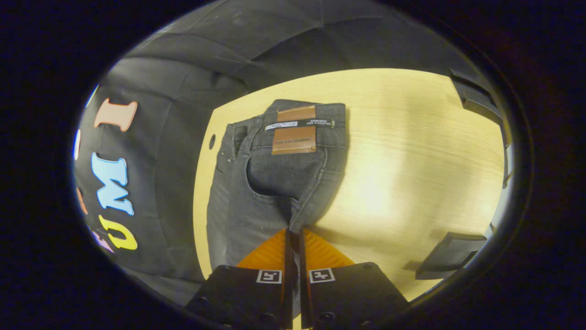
Which has the larger depth value, the spot at 343,212 or the spot at 314,102?
=> the spot at 314,102
Say the depth of the waist at 329,125.
=> 137 mm
How far does the camera sit from the spot at 393,241?
=> 96 mm
